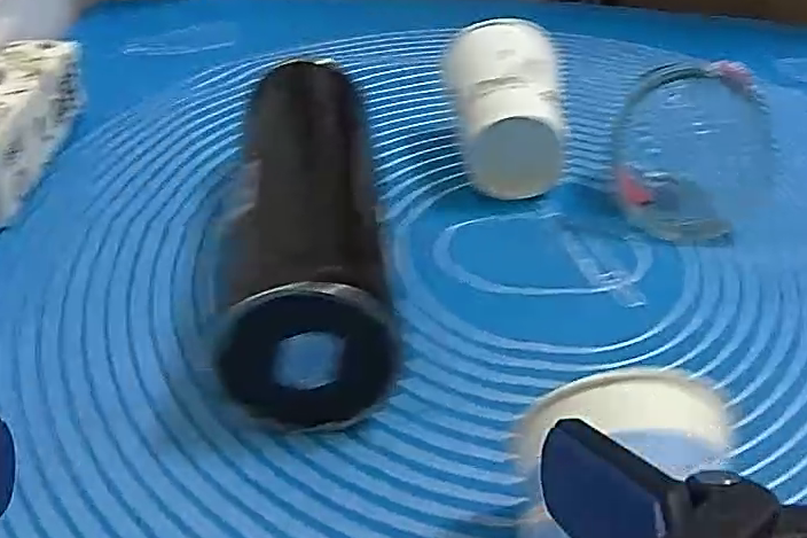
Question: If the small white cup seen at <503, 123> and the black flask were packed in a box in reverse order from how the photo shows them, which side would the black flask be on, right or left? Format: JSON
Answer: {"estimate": "right"}

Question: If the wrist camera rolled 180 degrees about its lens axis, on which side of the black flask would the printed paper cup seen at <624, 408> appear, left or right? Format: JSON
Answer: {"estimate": "left"}

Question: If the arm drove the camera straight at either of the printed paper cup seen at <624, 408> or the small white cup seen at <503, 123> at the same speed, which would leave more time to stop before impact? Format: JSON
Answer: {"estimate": "the small white cup"}

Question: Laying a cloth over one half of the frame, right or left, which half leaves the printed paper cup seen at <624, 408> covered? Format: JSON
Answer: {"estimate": "right"}

